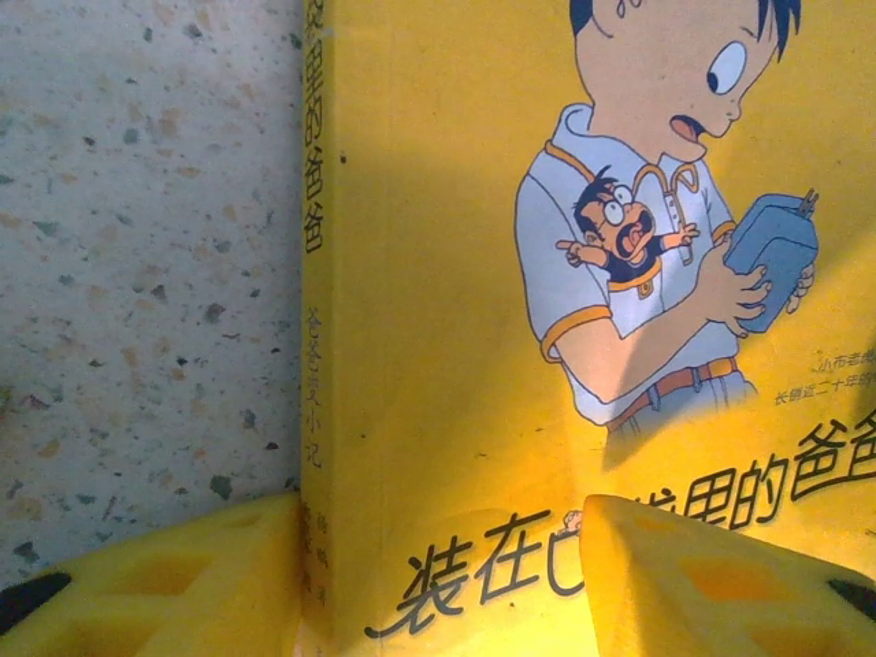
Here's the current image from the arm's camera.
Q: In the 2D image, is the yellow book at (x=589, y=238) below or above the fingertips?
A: In the 2D image, the yellow book at (x=589, y=238) is above the fingertips.
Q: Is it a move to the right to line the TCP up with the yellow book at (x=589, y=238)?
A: Yes
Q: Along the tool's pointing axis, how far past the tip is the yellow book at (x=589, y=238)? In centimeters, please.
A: 2.0 centimetres.
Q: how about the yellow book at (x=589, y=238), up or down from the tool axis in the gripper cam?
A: Shift up, then it points at the yellow book at (x=589, y=238).
